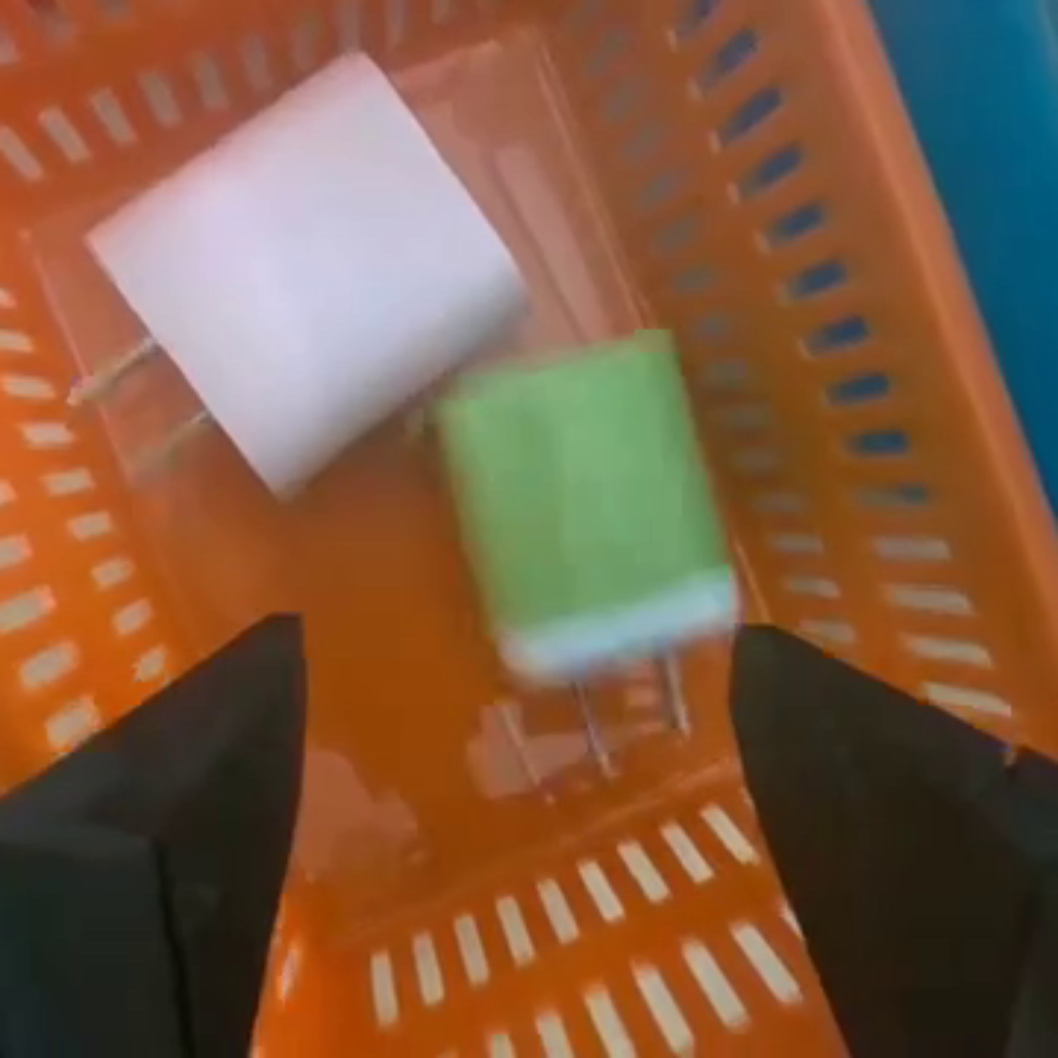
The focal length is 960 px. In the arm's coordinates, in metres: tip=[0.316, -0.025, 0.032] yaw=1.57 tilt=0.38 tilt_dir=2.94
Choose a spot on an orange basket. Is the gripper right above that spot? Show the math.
Orange basket: at (536, 912)
Going straight down, the gripper lands at: (513, 668)
Offset right in the image ≈ 0.006 m
Offset up in the image ≈ -0.039 m
Image right, in the arm's axes = (cos(yaw), sin(yaw)) = (cos(1.57), sin(1.57)) = (0.001, 1.000)
Image up, in the arm's axes = (-sin(yaw), cos(yaw)) = (-1.000, 0.001)
Move = offset right × image right + offset up × image up = 0.006 × (0.001, 1.000) + (-0.039) × (-1.000, 0.001) = (0.039, 0.006) m
Goal = tip + move = (0.316, -0.025) + (0.039, 0.006) = (0.355, -0.019) m
Length of the move = √(0.039² + 0.006²) = 0.039 m
Lined up (within 0.02 m)? 0.039 ≥ 0.02, so no
